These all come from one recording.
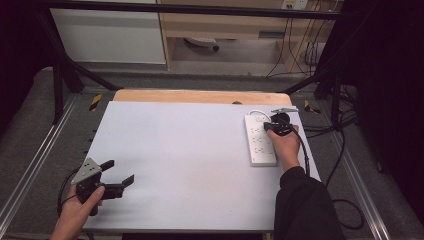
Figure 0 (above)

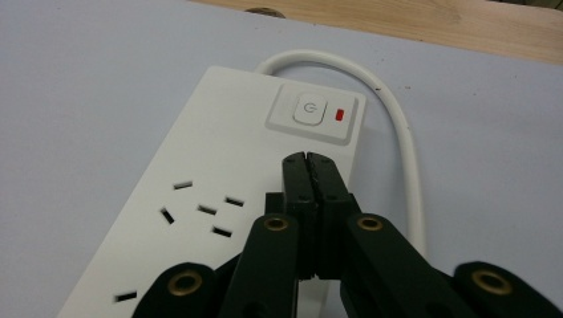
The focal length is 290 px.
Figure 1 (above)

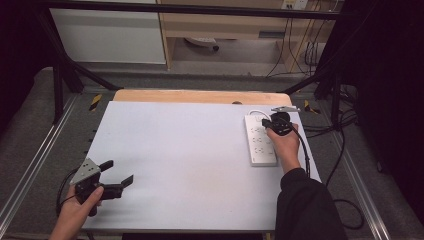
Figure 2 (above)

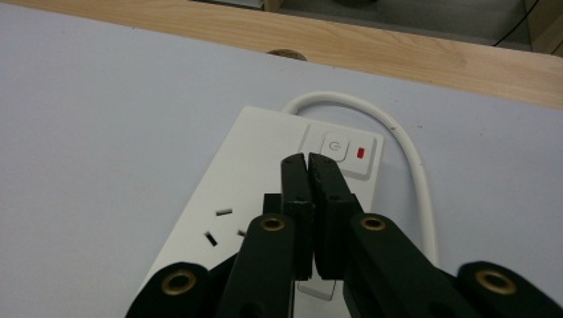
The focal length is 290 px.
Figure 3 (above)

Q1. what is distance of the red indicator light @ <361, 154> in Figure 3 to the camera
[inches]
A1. The red indicator light @ <361, 154> in Figure 3 is at a depth of 6.0 in.

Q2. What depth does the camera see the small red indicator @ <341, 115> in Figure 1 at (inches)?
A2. The distance from the camera to the small red indicator @ <341, 115> in Figure 1 is 5.2 in.

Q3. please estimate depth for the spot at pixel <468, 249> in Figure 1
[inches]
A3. The estimated depth of the spot at pixel <468, 249> in Figure 1 from the camera is 4.9 in.

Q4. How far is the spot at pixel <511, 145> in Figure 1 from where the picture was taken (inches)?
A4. Along the camera's viewing axis, the spot at pixel <511, 145> in Figure 1 is 6.0 in out.

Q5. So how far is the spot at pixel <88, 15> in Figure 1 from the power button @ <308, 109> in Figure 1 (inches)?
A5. The actual distance between the spot at pixel <88, 15> in Figure 1 and the power button @ <308, 109> in Figure 1 is close to 8.3 in.

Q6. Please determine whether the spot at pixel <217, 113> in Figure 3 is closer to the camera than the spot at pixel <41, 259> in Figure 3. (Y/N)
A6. N.

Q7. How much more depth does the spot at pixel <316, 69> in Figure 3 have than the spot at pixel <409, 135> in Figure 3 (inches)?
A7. The camera's distance to the spot at pixel <316, 69> in Figure 3 is greater than its distance to the spot at pixel <409, 135> in Figure 3 by 1.7 in.

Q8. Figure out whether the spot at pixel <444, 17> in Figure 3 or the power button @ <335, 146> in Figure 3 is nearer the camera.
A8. Out of the power button @ <335, 146> in Figure 3 and the spot at pixel <444, 17> in Figure 3, closest to the camera is the power button @ <335, 146> in Figure 3.

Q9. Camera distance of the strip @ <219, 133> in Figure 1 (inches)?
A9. The distance between the lens and the strip @ <219, 133> in Figure 1 is 5.2 in.

